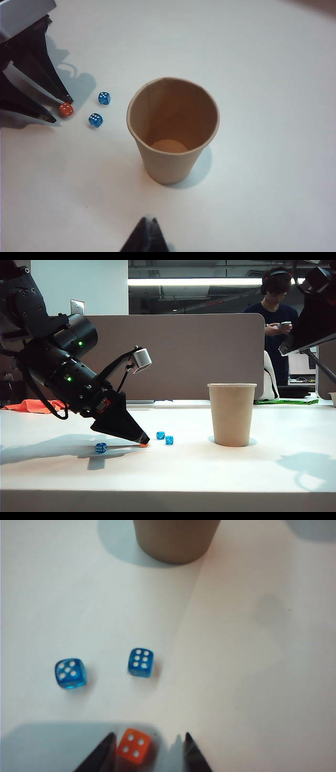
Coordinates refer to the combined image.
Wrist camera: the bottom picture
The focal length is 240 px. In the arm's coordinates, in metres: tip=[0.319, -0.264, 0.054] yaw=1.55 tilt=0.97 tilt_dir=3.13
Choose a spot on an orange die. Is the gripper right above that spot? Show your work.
Orange die: pixel (134, 746)
Going straight down, the gripper lands at: (150, 744)
Error right in the picture: about -0.006 m
Error up in the picture: about -0.001 m
Picture right, in the arm's axes = (cos(yaw), sin(yaw)) = (cos(1.55), sin(1.55)) = (0.021, 1.000)
Picture up, in the arm's axes = (-sin(yaw), cos(yaw)) = (-1.000, 0.021)
Move = error right * picture right + error up * picture up = -0.006 * (0.021, 1.000) + (-0.001) * (-1.000, 0.021) = (0.001, -0.006) m
Target = tip + move = (0.319, -0.264) + (0.001, -0.006) = (0.320, -0.270) m
Length of the move = sqrt(0.001^2 + (-0.006)^2) = 0.006 m
Lined up (within 0.02 m)? 0.006 < 0.02, so yes
